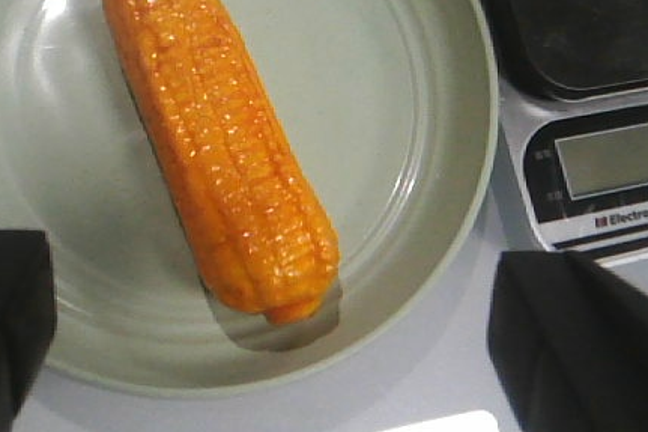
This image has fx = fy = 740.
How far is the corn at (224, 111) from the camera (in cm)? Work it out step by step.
Physical size ≈ 3.7 cm
Edges: (153, 146), (265, 92)
Size in pixels = sqrt((265 - 153)^2 + (146 - 92)^2) = 124 px
Distance from the camera = focal length * physical size / size in pixels = 740 * 3.7 / 124 = 22.1 cm
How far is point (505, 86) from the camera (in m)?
0.257
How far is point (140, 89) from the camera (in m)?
0.223
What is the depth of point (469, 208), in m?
0.238
